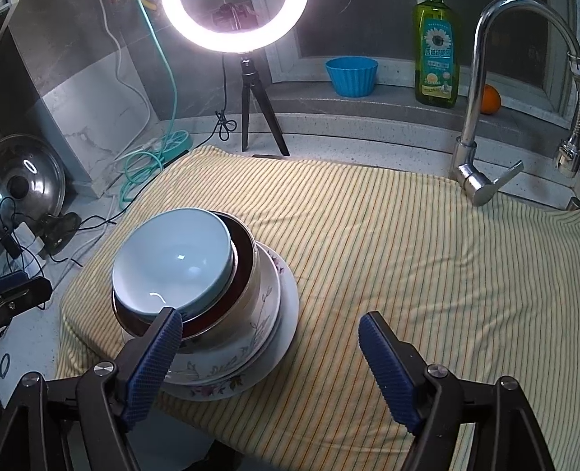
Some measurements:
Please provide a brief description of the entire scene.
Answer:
A striped cloth covers a surface on which bowls and plates are stacked toward the left. Behind it are a lit ring light on a tripod, a small blue container, a green bottle and a metal faucet, while cables and a round metal lid lie to the left. Black gripper parts are visible along the lower edge of the image.
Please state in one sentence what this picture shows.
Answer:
The picture shows a stack of bowls and plates on a striped cloth, with black robotic grippers in the foreground and a faucet and ring light behind.
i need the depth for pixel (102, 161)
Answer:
About 60.1 cm
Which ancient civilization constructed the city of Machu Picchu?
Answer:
The Inca civilization
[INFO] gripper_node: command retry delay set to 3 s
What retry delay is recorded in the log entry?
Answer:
3 s
